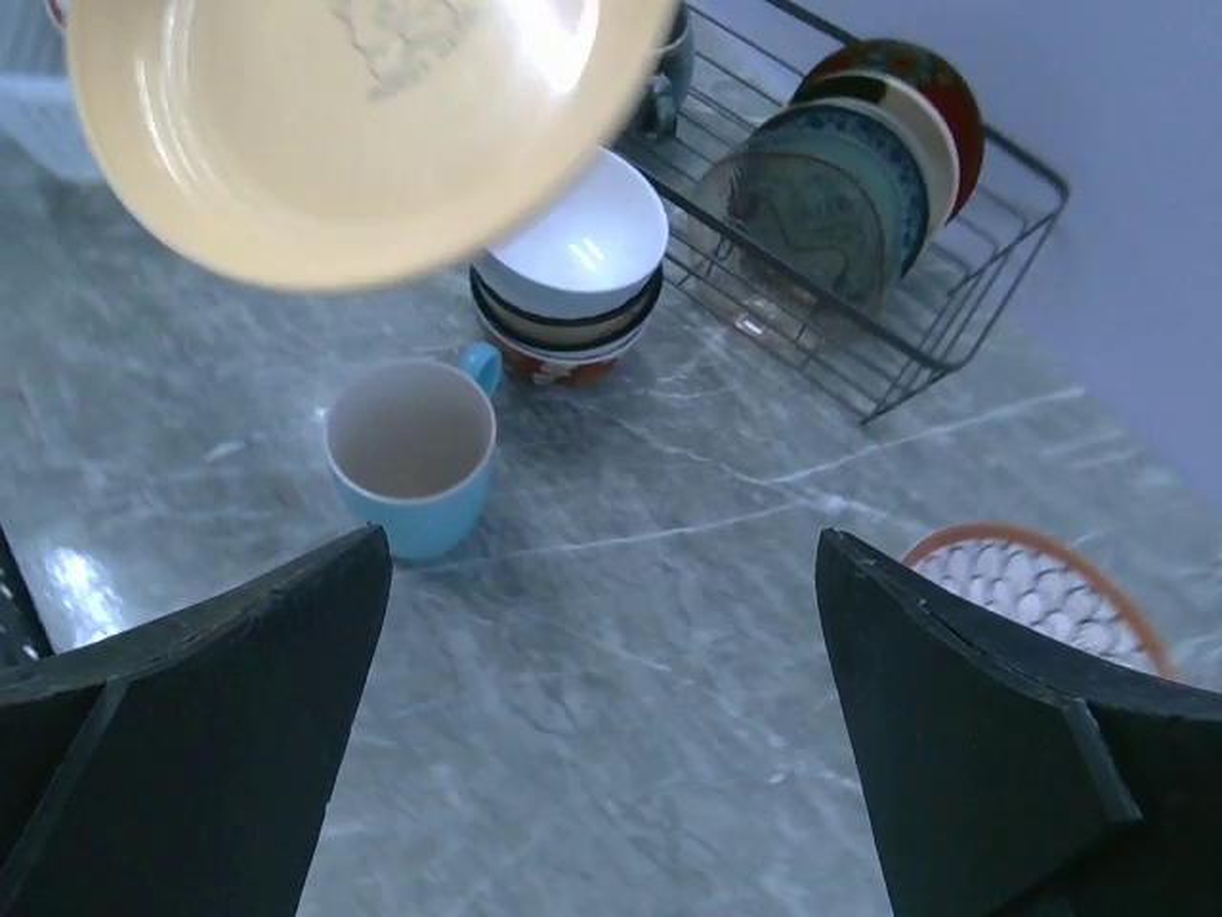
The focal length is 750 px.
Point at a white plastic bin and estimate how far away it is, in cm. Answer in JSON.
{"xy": [35, 94], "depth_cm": 42.6}
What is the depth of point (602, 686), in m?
0.42
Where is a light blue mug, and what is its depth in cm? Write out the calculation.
Location: (413, 428)
Endpoints: (414, 360), (414, 558)
Size in the image = 558 - 360 = 198 px
True size ≈ 10.8 cm
Depth = focal length * true size / size in the image = 750 * 10.8 / 198 = 40.9 cm
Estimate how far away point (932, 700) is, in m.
0.09
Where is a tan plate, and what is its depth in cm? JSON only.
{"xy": [308, 144], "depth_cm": 24.0}
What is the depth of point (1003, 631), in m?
0.09
